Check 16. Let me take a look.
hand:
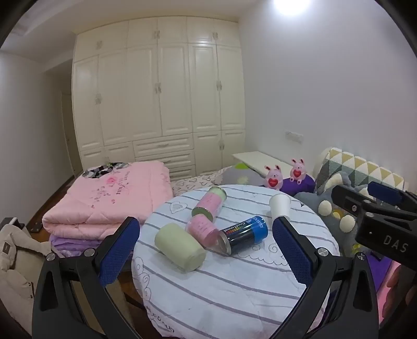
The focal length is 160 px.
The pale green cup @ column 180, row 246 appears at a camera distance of 0.3 m.
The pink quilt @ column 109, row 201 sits 0.9 m from the camera.
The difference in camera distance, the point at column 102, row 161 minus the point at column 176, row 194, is 0.3 m.
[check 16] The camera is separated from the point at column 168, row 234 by 0.3 m.
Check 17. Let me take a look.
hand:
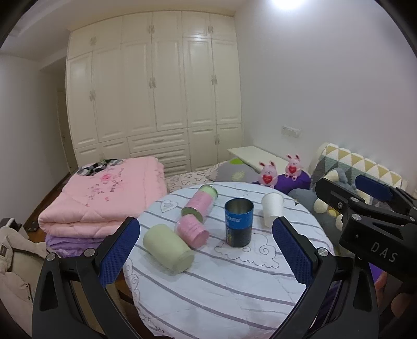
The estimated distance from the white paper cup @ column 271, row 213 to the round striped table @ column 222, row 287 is 0.2 m.
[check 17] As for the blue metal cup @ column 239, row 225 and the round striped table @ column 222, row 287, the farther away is the blue metal cup.
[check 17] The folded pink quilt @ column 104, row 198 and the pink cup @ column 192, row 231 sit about 0.8 m from each other.
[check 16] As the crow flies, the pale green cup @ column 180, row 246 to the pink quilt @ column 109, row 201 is 0.8 m.
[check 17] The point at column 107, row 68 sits 1.4 m from the camera.
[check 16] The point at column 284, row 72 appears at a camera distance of 1.3 m.
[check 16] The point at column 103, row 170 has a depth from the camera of 1.3 m.
